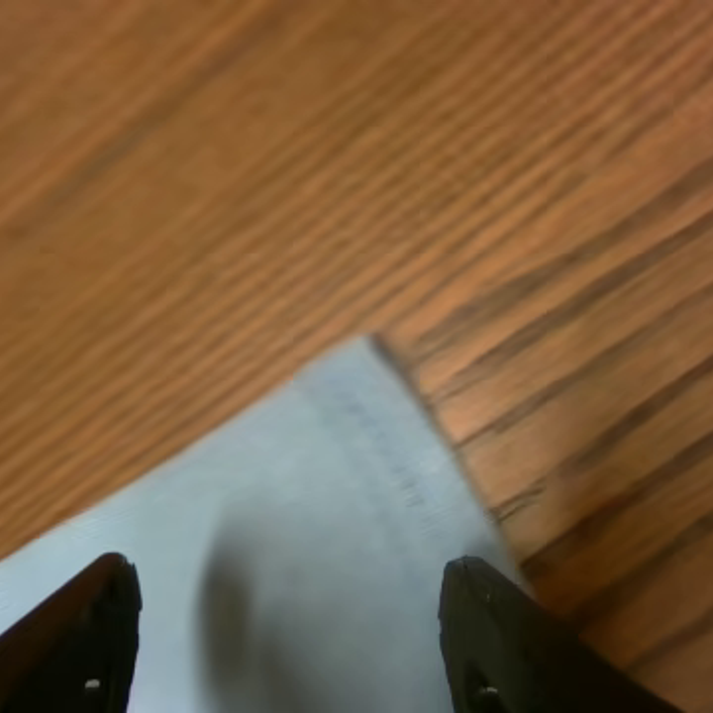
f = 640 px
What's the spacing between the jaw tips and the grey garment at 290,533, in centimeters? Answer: About 2.2 cm.
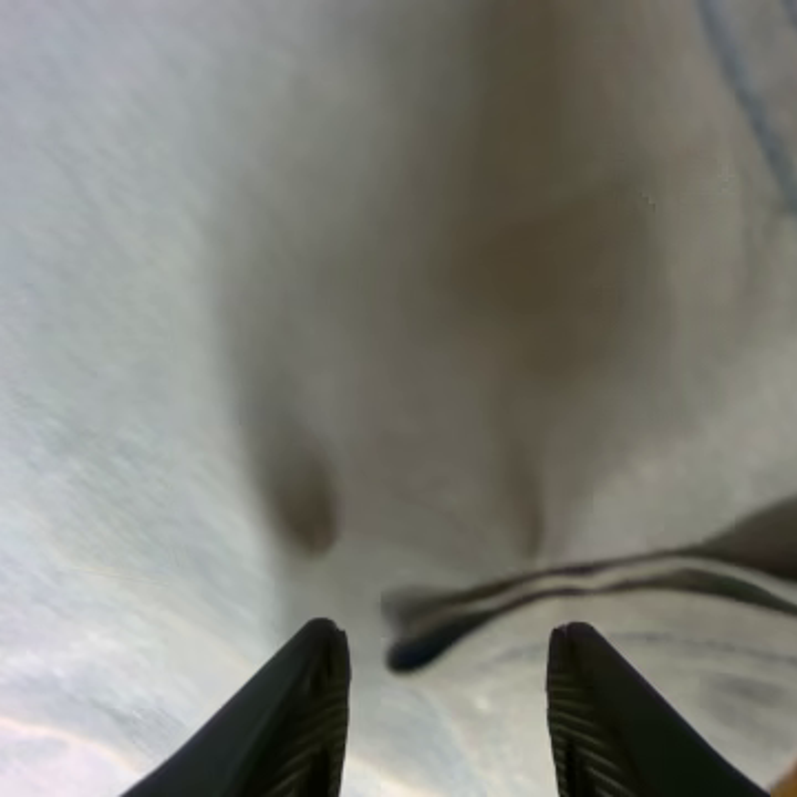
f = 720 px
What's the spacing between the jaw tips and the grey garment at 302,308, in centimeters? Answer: About 4.9 cm.
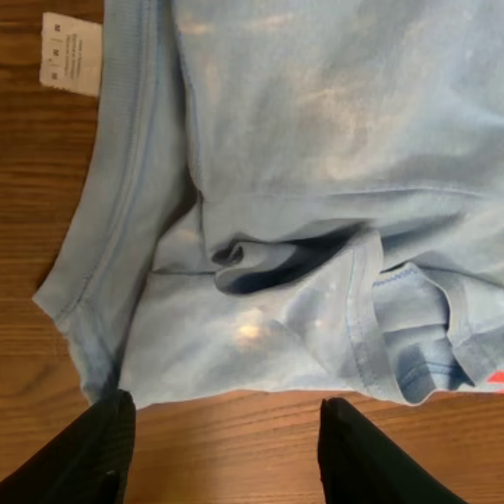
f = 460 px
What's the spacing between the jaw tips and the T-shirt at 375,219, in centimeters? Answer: About 14.8 cm.
